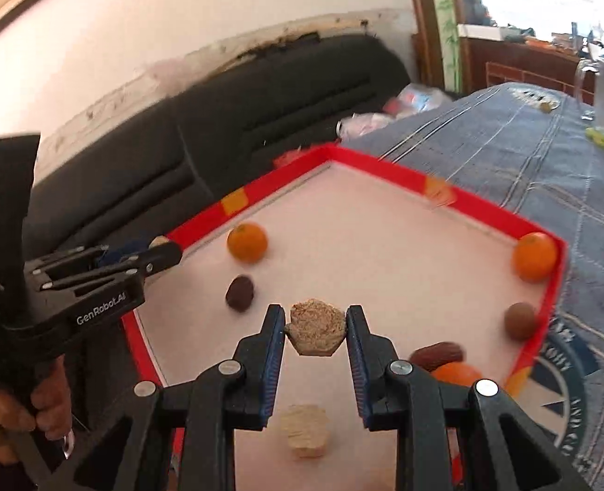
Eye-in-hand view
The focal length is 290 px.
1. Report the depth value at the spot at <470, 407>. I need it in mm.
approx. 61 millimeters
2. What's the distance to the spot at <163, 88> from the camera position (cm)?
approx. 80.6 centimeters
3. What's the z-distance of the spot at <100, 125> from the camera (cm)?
approx. 81.6 centimeters
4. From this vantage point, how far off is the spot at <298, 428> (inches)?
approx. 4.6 inches
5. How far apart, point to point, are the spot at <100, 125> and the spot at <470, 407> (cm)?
approx. 121.4 centimeters
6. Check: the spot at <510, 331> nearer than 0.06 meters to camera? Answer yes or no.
no
